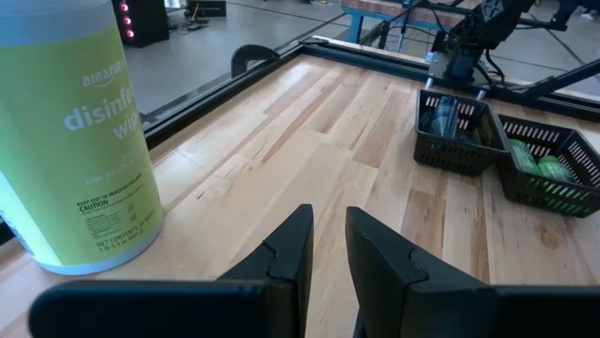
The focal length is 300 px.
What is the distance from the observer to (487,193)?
38.4 centimetres

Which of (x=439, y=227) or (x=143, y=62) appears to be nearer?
(x=439, y=227)

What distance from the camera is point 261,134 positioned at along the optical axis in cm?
44.5

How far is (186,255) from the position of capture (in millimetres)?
272

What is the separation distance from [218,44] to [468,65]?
3.397 meters

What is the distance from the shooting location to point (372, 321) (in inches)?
3.07

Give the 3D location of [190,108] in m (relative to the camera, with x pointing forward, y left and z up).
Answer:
(0.457, 0.167, 0.095)

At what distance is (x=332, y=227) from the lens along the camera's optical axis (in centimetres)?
31.5

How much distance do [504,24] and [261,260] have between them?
691 millimetres

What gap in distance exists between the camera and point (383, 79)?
67.2 centimetres

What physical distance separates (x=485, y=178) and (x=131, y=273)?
0.428 meters

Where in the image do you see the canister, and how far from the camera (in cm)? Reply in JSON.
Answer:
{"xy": [70, 131], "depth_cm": 17.8}

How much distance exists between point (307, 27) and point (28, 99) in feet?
15.347

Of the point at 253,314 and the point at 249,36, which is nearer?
the point at 253,314

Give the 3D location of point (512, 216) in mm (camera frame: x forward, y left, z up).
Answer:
(354, -248, -53)

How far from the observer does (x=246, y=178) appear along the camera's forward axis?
0.365 meters

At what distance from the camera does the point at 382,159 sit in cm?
42.5

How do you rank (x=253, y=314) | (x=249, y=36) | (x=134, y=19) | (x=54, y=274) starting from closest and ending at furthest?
1. (x=253, y=314)
2. (x=54, y=274)
3. (x=134, y=19)
4. (x=249, y=36)
